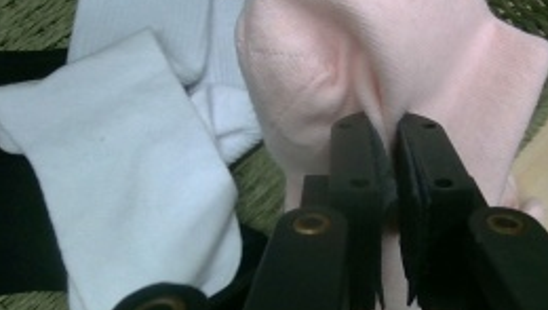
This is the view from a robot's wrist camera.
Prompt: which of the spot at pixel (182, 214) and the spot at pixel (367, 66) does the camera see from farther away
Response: the spot at pixel (182, 214)

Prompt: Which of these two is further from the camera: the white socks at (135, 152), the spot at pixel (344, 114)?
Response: the white socks at (135, 152)

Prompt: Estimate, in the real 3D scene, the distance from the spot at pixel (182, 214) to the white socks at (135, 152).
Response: 3.7 centimeters

